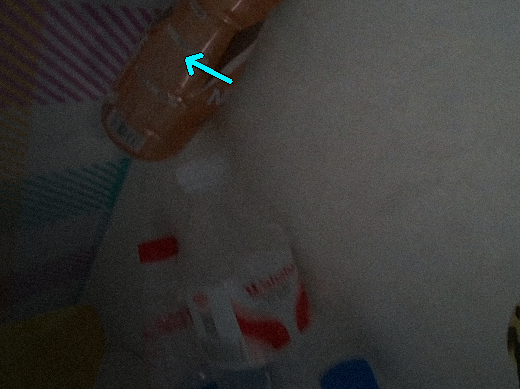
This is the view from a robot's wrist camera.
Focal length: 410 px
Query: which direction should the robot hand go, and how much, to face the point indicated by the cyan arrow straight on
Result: Left: 2.3 inches and up: 1.2 inches.
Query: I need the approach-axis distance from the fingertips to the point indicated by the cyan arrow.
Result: About 5.8 inches.
